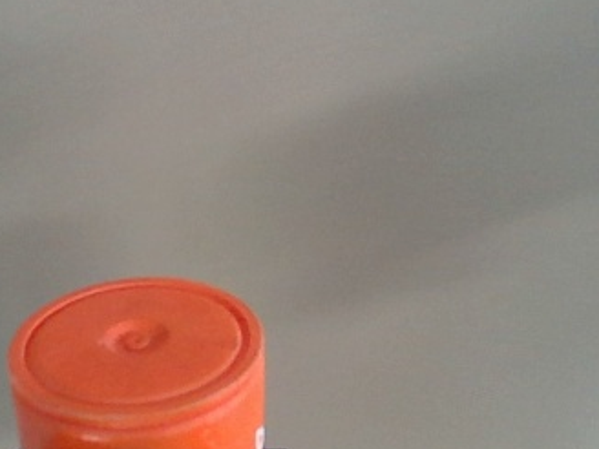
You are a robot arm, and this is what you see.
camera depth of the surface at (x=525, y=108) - 271 millimetres.
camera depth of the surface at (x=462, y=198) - 282 millimetres.
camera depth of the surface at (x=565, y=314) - 317 millimetres.
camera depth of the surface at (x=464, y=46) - 256 millimetres.
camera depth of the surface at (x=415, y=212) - 280 millimetres.
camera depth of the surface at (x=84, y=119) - 236 millimetres.
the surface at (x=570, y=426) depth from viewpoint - 347 millimetres.
